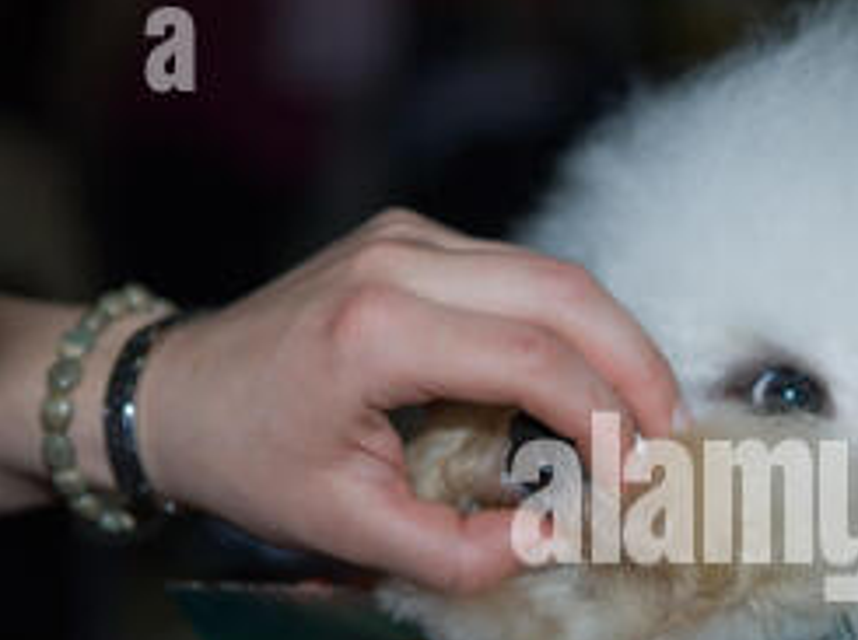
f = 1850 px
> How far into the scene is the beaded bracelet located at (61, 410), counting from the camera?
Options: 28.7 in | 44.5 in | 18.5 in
18.5 in
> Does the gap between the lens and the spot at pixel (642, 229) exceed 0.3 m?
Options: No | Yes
Yes
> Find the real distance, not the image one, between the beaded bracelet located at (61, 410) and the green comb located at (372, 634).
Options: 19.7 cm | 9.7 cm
9.7 cm
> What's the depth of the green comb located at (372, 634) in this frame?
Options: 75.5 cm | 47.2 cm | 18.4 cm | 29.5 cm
47.2 cm
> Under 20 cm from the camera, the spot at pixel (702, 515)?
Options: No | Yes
No
